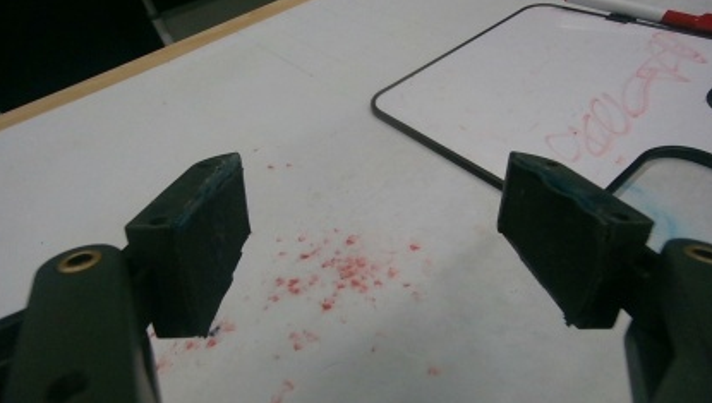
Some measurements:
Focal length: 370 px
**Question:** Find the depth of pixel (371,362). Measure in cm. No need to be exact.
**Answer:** 15 centimetres or so.

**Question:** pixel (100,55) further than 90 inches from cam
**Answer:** no

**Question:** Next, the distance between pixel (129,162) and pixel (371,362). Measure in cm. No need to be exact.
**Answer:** It comes to 22 centimetres.

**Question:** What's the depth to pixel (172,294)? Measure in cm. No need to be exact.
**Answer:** Maybe 8 centimetres.

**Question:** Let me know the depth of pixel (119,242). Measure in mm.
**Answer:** I'd estimate 211 millimetres.

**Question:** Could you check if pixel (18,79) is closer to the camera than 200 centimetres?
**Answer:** yes

